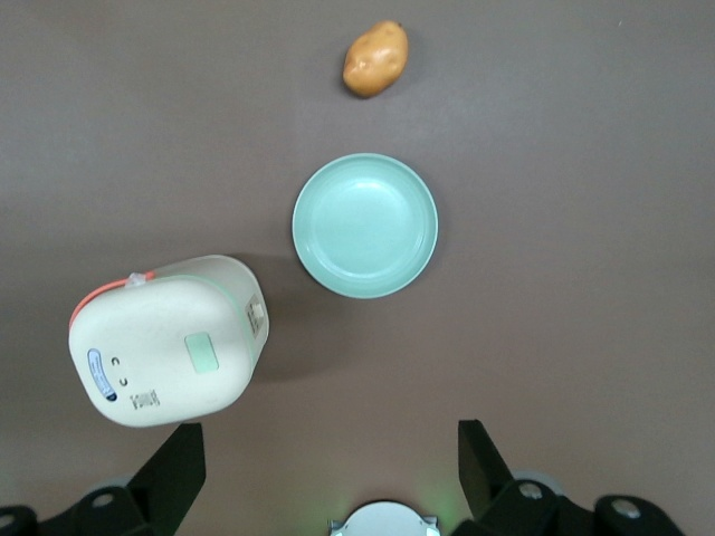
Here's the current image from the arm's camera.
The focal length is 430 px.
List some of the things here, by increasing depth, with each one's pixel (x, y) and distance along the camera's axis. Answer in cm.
- brown potato: [379, 56]; 51.3 cm
- turquoise plate: [365, 225]; 60.9 cm

